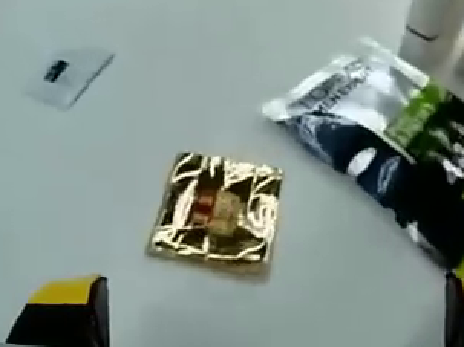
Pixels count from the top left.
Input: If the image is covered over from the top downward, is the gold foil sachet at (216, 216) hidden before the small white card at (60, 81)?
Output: No
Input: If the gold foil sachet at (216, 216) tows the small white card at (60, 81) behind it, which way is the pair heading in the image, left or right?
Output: Right
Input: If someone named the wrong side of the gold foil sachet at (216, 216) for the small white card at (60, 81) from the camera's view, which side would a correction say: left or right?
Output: Left
